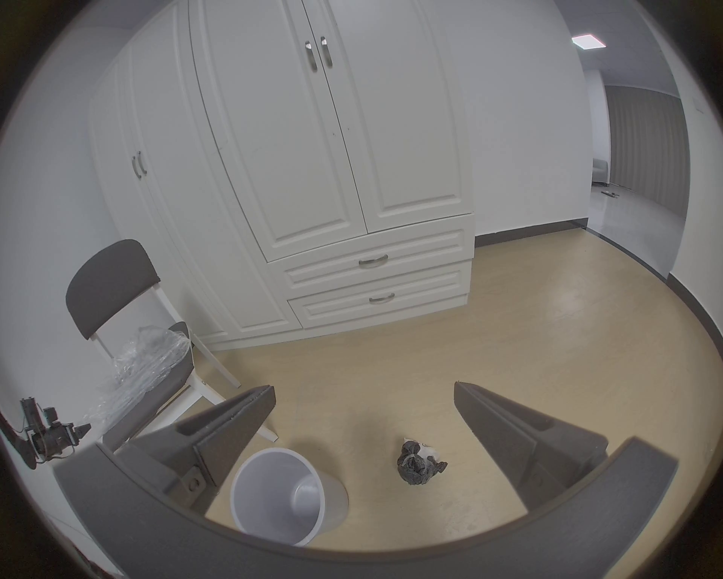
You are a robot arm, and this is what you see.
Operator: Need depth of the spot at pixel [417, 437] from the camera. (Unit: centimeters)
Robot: 48.8 centimeters
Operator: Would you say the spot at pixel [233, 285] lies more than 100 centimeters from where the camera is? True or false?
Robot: False
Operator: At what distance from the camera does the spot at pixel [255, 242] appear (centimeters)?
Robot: 65.9 centimeters
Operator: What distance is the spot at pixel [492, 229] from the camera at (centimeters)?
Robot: 120.0 centimeters
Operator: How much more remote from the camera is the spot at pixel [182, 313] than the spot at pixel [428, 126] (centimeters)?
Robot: 37.5 centimeters
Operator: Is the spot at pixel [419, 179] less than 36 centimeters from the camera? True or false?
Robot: False
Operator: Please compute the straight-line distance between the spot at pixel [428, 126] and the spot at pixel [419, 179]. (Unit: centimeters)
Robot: 16.9 centimeters
